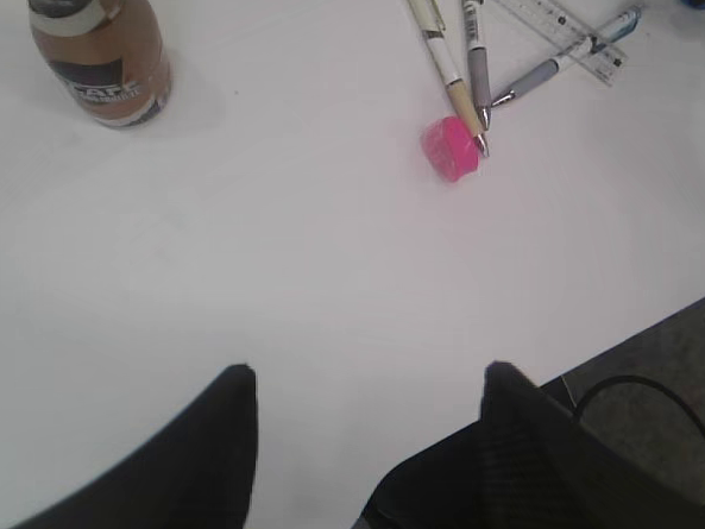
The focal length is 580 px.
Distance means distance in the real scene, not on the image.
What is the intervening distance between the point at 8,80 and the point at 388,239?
0.802ft

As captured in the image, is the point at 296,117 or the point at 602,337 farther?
the point at 602,337

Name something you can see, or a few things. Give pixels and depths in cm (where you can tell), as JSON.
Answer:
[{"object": "small pink block", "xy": [449, 146], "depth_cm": 35.8}, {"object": "coffee", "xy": [98, 51], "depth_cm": 26.4}, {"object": "clear ruler", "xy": [567, 26]}]

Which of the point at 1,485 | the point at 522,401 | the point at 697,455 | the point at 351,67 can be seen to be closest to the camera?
the point at 522,401

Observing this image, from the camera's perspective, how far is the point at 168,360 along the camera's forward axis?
350 millimetres

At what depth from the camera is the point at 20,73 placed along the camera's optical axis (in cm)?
34.6

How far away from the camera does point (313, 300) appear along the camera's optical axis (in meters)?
0.37

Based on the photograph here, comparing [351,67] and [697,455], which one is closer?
[351,67]

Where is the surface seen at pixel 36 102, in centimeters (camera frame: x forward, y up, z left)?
(34.7, 9.5, 18.5)

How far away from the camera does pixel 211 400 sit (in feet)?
0.33

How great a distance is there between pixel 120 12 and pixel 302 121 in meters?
0.14

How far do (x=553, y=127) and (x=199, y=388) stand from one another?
11.52 inches

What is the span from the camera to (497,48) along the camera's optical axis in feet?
1.33

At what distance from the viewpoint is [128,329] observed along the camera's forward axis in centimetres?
34.7

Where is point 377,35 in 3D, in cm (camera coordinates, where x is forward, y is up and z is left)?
(38.9, 15.4, -1.7)

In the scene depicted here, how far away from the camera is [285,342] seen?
363mm

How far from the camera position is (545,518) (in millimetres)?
86

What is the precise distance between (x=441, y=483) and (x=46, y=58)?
1.416 feet
